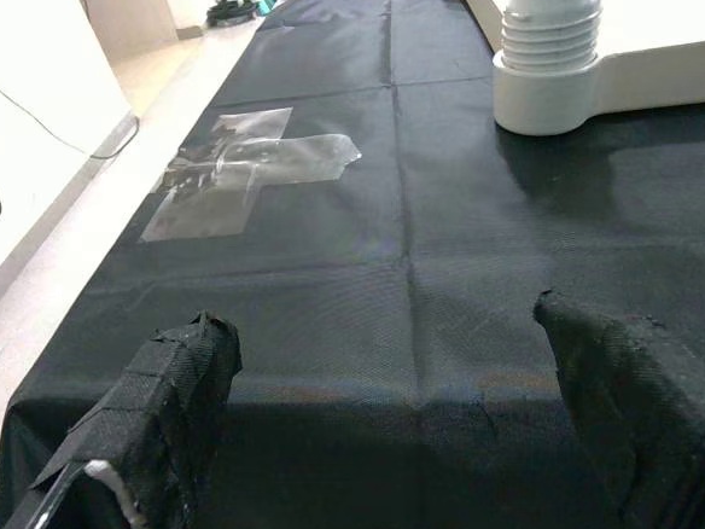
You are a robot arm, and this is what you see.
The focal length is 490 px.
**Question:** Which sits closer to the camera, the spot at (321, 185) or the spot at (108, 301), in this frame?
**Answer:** The spot at (108, 301).

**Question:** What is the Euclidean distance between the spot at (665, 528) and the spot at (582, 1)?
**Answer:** approx 9.6 inches

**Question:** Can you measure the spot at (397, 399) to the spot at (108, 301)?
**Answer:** About 5.7 inches, straight-line.

